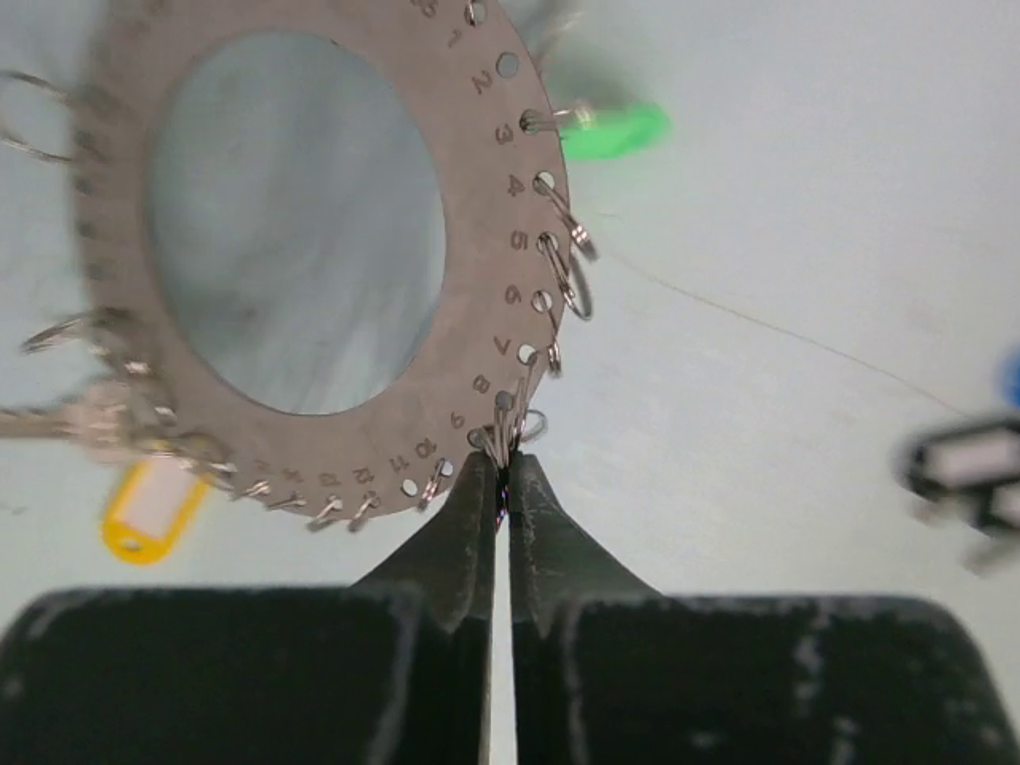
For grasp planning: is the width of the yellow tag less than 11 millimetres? no
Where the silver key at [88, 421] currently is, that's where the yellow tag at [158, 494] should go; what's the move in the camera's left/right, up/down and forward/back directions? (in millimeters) 16 to the left, 23 up, 9 back
